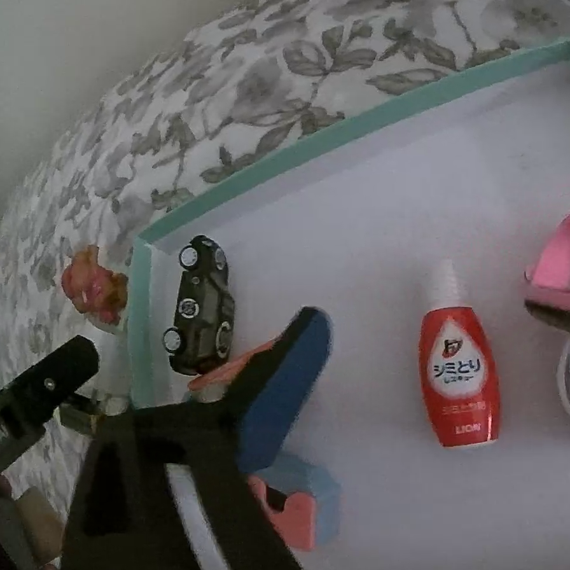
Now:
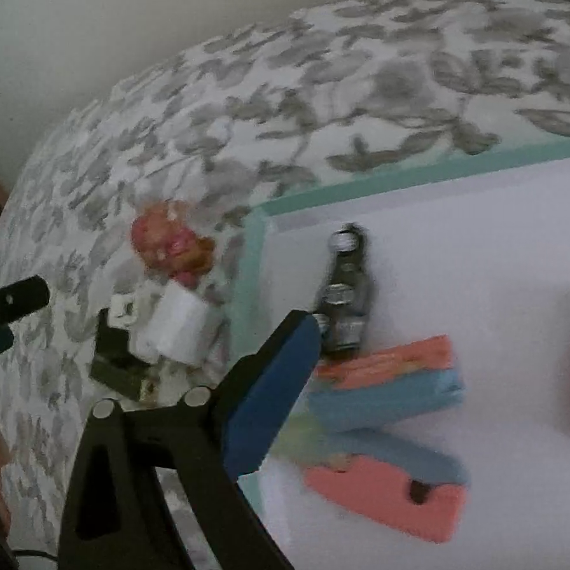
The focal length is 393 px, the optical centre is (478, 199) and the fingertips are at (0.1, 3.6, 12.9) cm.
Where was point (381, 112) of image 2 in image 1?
[244, 117]
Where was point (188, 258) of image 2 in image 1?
[104, 296]
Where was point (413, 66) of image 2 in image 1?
[273, 61]
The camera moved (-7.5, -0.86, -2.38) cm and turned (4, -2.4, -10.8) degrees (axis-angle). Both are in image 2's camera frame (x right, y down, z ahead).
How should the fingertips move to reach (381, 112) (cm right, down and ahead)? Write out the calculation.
Match in image 1: (244, 117)
Lens distortion: too large to triangulate
Depth ≈ 28.0 cm
Right of the camera ≈ -7.2 cm
Down from the camera ≈ -6.4 cm
From the fingertips = (right, down, depth) − fingertips = (-7.2, -6.4, 28.0) − (0.1, 3.6, 12.9) = (-7.3, -10.0, 15.1) cm
Between the fingers? no
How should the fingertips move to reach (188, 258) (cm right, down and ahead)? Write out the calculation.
Match in image 1: (104, 296)
Lens distortion: too large to triangulate
Depth ≈ 20.7 cm
Right of the camera ≈ -19.4 cm
Down from the camera ≈ 3.9 cm
From the fingertips = (right, down, depth) − fingertips = (-19.4, 3.9, 20.7) − (0.1, 3.6, 12.9) = (-19.5, 0.3, 7.8) cm
Between the fingers? no
